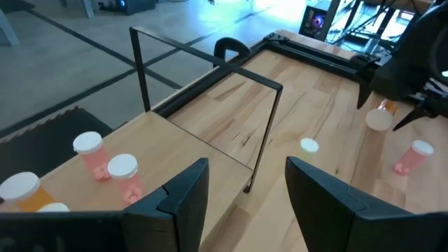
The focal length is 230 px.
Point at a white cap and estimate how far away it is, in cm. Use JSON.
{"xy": [123, 165], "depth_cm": 21.7}
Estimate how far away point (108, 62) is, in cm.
211.0
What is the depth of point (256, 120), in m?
0.444
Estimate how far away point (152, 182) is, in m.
0.276
